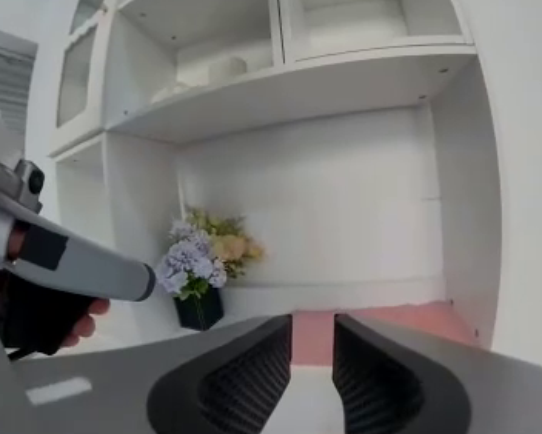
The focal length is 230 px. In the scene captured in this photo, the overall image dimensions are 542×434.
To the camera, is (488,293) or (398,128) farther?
(398,128)

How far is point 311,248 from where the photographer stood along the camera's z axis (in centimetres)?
57.0

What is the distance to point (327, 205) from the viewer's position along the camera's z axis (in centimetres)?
54.4

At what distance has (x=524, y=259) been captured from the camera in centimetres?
37.5

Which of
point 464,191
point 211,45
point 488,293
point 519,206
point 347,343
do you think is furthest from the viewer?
point 211,45

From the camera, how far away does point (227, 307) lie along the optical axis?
0.655 m

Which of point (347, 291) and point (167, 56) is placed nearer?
point (347, 291)

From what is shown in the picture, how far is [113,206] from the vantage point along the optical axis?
46.4 centimetres

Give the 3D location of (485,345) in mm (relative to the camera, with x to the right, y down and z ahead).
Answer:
(346, 228, 260)

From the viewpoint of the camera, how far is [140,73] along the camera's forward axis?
51.2cm

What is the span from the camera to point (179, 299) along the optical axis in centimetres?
58.5

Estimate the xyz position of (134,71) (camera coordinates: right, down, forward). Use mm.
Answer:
(-350, -347, 494)

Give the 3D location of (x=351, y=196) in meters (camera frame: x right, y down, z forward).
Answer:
(0.189, -0.049, 0.521)

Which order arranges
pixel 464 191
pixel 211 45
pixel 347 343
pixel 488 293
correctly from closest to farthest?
pixel 347 343 → pixel 488 293 → pixel 464 191 → pixel 211 45

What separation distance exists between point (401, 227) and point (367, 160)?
0.178 meters

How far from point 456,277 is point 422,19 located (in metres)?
0.549

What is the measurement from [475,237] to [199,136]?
665 millimetres

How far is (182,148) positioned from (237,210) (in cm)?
24.8

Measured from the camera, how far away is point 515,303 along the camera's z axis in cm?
39.2

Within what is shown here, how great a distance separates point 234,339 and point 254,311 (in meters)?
0.585

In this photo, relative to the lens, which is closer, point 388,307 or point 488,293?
point 488,293

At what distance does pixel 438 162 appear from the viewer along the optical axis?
1.417 ft

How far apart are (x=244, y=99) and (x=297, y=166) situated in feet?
0.722
